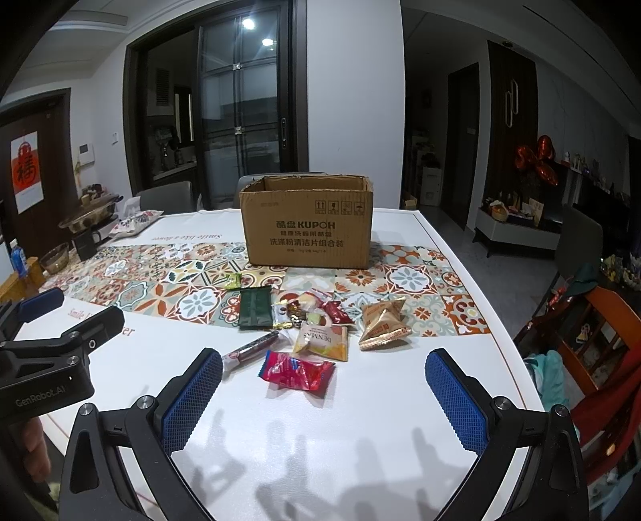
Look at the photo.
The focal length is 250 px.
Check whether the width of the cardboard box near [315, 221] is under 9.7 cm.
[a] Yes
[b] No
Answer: b
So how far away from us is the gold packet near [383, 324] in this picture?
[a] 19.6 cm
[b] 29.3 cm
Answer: b
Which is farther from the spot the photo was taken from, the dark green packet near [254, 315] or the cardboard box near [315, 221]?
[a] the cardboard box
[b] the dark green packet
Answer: a
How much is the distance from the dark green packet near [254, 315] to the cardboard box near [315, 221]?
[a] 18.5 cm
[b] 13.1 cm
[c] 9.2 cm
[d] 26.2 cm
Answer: a
